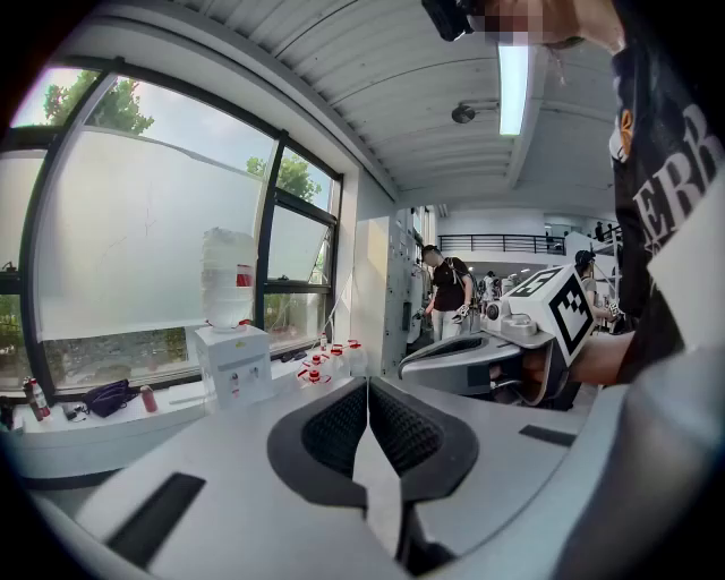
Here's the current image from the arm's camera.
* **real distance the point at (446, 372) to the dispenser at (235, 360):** 2.8 ft
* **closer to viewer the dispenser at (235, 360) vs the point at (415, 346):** The dispenser at (235, 360)
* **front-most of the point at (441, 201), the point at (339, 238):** The point at (339, 238)
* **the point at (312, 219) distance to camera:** 5.9 ft
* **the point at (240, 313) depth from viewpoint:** 2.3 ft
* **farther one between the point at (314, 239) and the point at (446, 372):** The point at (314, 239)
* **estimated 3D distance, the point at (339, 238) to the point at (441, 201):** 6.3 ft
